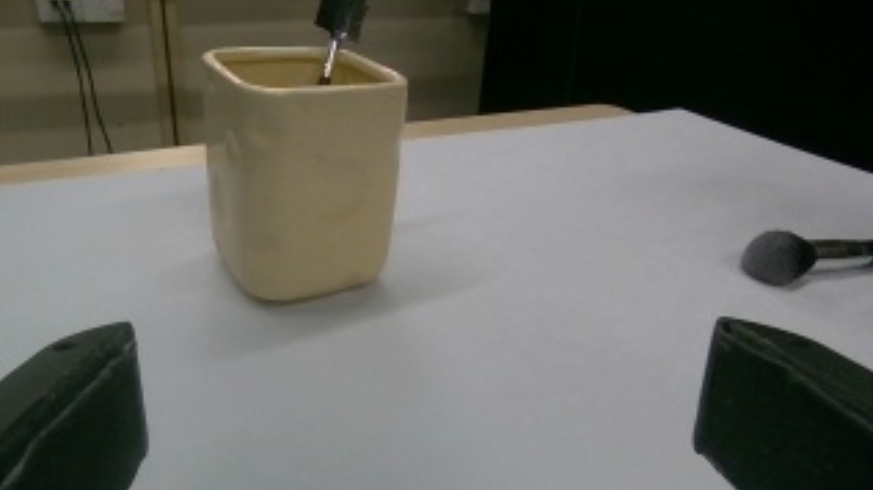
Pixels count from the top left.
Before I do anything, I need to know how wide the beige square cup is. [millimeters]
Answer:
I'd say 92 millimeters.
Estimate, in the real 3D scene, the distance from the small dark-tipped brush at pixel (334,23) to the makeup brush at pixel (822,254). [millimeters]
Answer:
Roughly 326 millimeters in a straight line.
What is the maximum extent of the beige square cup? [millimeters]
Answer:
Approximately 134 millimeters.
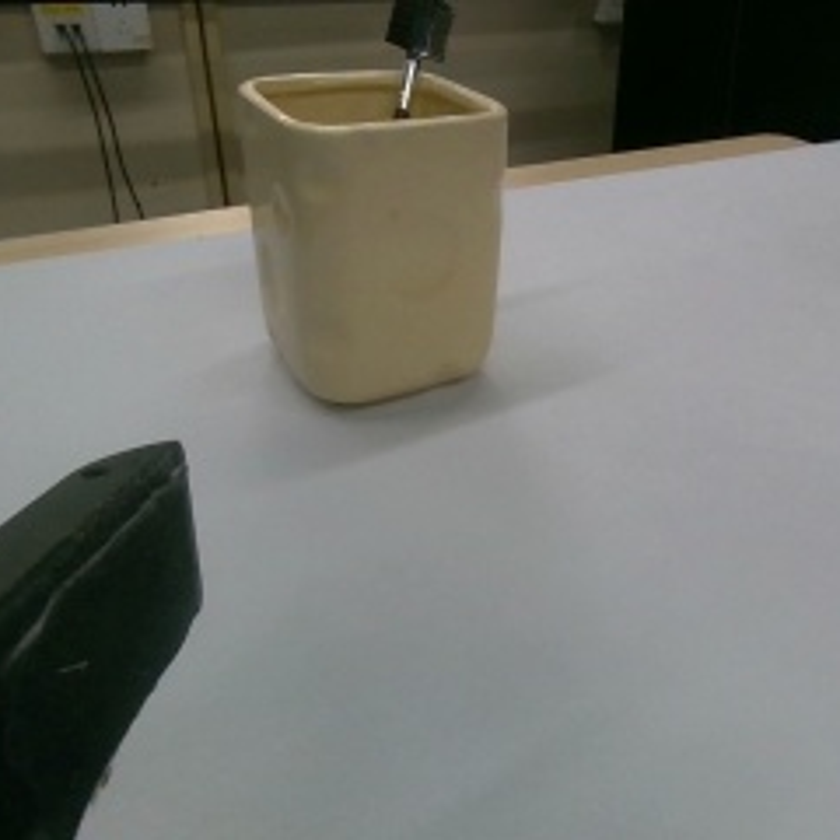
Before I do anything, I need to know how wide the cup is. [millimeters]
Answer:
I'd say 91 millimeters.
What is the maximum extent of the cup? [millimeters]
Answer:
Approximately 134 millimeters.
